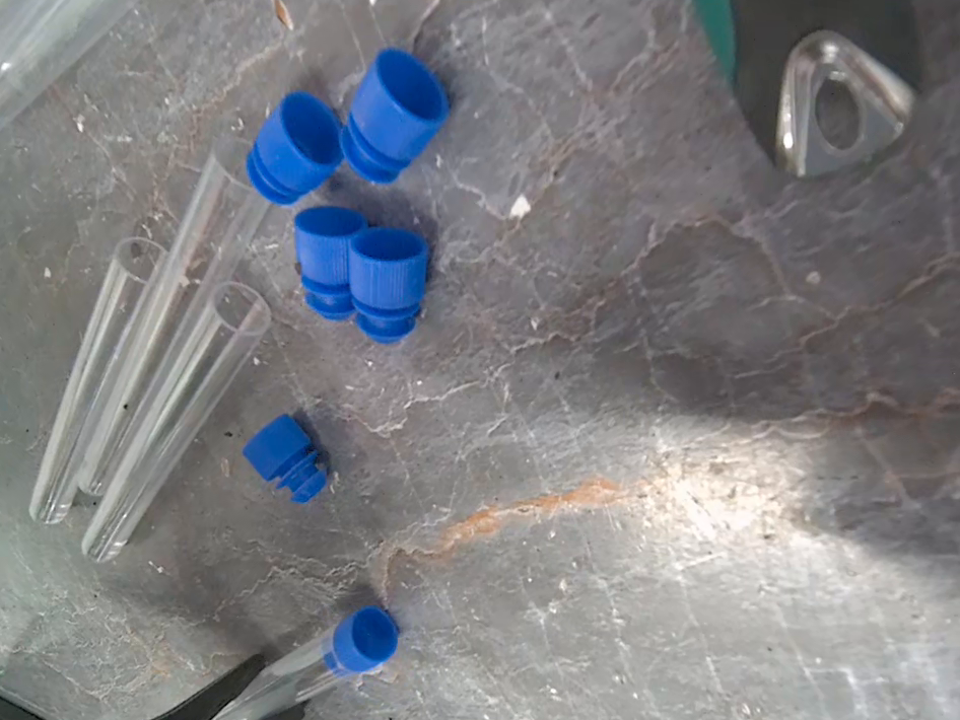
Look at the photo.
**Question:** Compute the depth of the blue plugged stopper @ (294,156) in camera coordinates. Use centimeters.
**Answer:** 13.7 centimeters.

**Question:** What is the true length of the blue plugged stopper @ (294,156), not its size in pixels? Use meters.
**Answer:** 0.022 meters.

